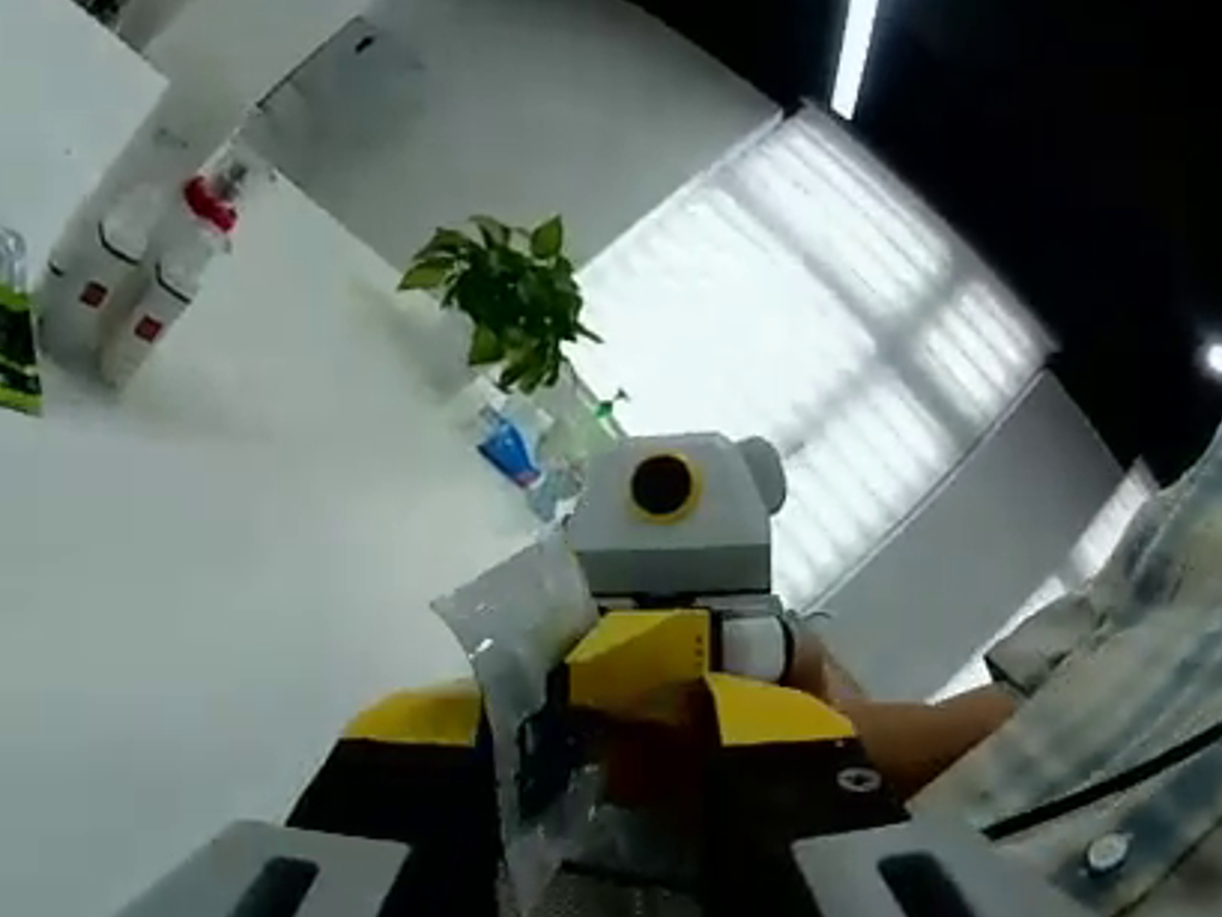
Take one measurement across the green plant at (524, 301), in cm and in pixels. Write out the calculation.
Real size ≈ 30.6 cm
Endpoints: (459, 231), (563, 343)
Size in pixels = sqrt((563 - 459)^2 + (343 - 231)^2) = 153 px
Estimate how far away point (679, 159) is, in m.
2.724
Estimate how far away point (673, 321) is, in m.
2.609
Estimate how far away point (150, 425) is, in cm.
32.7
